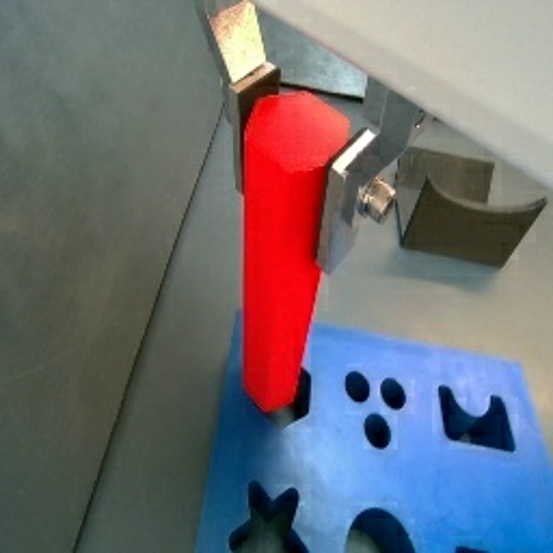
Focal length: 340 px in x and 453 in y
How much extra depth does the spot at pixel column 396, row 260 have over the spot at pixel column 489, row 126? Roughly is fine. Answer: 31 centimetres.
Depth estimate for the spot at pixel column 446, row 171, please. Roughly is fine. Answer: 42 centimetres.
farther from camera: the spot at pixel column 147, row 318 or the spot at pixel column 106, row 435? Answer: The spot at pixel column 147, row 318.
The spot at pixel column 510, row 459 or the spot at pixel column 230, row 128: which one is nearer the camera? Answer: The spot at pixel column 510, row 459.
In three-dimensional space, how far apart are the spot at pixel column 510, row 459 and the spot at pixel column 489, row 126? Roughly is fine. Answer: 23 centimetres.
